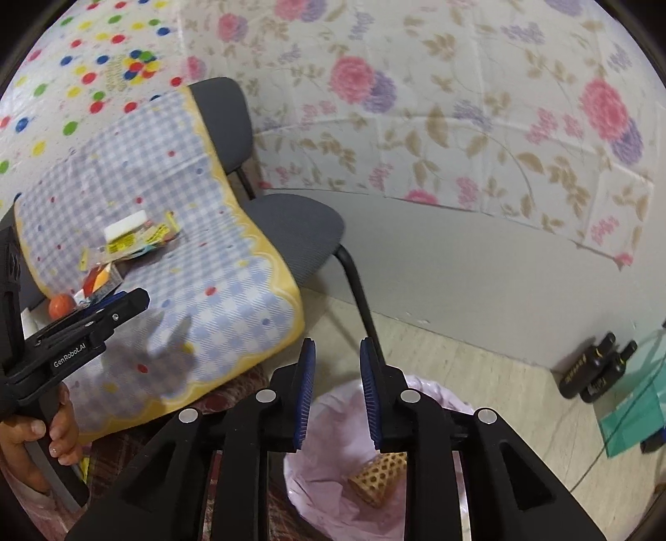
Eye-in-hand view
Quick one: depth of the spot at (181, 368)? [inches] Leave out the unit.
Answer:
10.4
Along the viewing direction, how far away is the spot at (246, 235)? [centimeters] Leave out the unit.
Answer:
38.9
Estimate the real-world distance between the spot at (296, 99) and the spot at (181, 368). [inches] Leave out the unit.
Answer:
24.0
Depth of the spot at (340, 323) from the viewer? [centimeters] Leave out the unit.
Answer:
84.7
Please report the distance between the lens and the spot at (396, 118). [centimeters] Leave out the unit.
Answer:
42.0
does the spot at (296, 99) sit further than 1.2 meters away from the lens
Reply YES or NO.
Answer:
NO.
